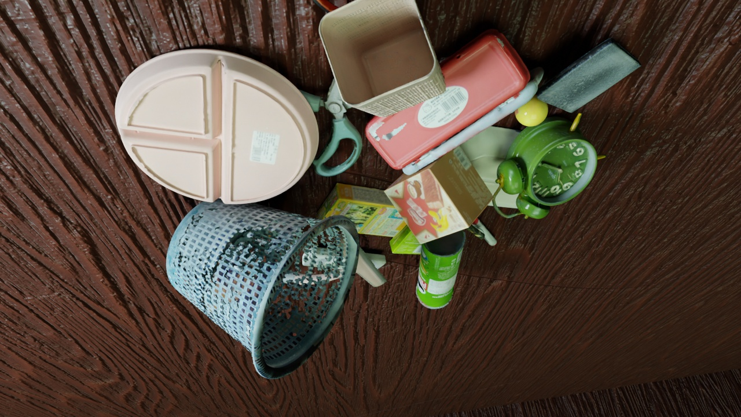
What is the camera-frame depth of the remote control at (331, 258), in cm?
96.1
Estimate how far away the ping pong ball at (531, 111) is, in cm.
66.9
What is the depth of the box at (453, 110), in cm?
64.0
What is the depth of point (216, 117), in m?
0.60
